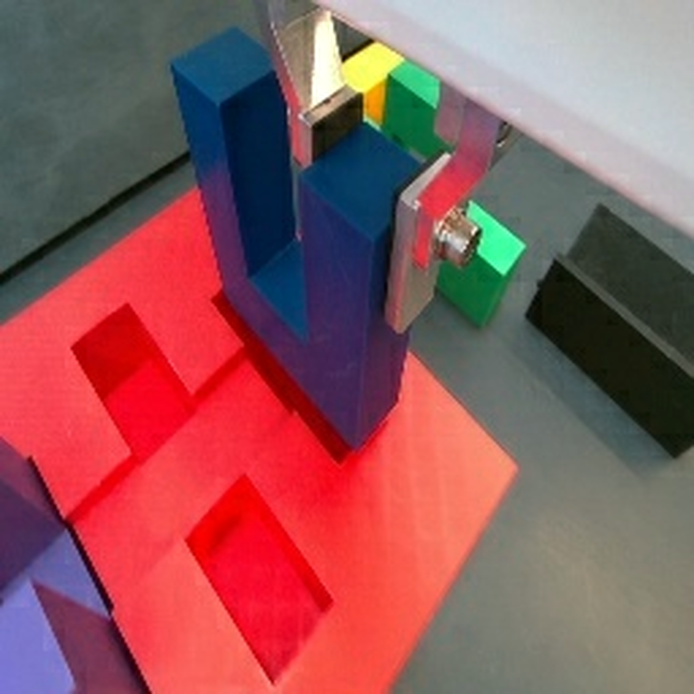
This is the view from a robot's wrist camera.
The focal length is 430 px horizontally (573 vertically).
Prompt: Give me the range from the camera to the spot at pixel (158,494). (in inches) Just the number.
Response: 8.0

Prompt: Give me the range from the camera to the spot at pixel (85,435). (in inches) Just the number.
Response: 8.0

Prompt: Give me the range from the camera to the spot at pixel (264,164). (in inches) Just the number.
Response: 6.9

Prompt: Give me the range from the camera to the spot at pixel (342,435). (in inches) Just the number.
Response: 7.7

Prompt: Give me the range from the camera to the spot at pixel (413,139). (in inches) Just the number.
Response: 11.0

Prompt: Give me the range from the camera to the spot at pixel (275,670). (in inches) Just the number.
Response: 8.1

